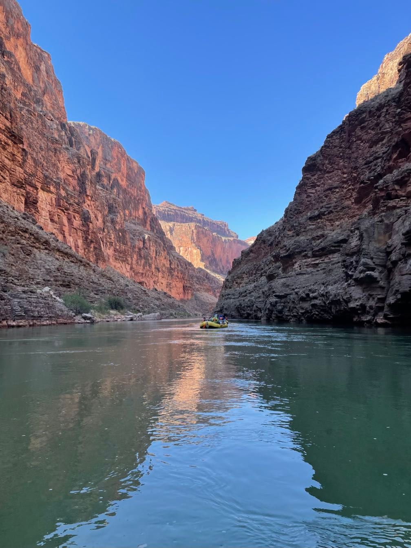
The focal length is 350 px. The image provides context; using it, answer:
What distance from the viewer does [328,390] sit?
6.12 m

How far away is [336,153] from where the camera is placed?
3794cm

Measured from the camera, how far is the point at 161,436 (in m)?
3.88

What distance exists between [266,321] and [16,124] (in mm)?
39903

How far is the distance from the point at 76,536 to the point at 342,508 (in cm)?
174

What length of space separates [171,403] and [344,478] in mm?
2934

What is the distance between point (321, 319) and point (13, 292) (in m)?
23.9

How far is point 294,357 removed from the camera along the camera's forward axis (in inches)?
402

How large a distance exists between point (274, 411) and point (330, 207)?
32562 mm

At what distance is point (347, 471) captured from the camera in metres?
2.99

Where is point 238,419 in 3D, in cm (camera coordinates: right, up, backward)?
(42, -187, -453)

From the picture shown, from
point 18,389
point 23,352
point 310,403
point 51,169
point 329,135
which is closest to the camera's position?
point 310,403

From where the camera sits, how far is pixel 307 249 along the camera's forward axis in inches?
1329

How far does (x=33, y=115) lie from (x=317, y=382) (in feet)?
234

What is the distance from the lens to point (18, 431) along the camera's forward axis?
13.3ft

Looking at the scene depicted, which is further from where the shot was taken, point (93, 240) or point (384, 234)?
point (93, 240)

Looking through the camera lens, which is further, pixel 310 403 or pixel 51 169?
pixel 51 169

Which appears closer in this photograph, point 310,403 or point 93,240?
point 310,403

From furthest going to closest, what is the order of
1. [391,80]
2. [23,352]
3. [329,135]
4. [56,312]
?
1. [391,80]
2. [329,135]
3. [56,312]
4. [23,352]

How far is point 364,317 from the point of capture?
859 inches

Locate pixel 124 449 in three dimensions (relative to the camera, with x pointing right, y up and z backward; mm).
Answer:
(-804, -1740, -3482)

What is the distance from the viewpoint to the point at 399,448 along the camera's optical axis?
3527mm

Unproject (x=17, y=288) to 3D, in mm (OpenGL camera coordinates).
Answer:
(-13809, -1032, -25844)
